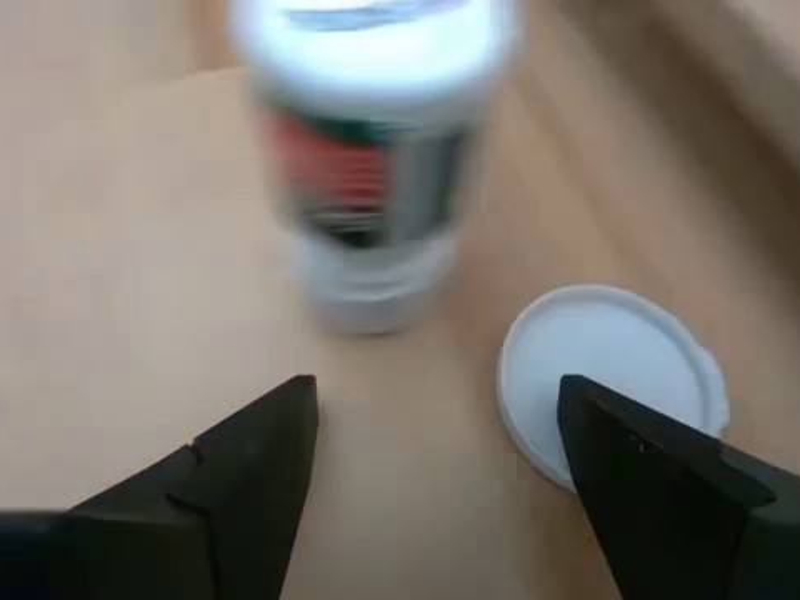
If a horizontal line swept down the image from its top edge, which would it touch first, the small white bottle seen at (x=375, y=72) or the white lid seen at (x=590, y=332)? the small white bottle
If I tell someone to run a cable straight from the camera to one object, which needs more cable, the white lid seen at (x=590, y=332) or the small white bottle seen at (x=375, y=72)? the white lid
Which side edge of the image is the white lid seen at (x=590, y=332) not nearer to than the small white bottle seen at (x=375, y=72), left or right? left
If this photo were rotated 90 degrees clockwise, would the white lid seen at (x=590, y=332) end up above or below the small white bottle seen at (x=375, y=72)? below
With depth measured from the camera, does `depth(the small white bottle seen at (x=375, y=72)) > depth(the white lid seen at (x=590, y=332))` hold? no
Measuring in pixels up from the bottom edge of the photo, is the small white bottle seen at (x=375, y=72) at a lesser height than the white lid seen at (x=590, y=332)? no
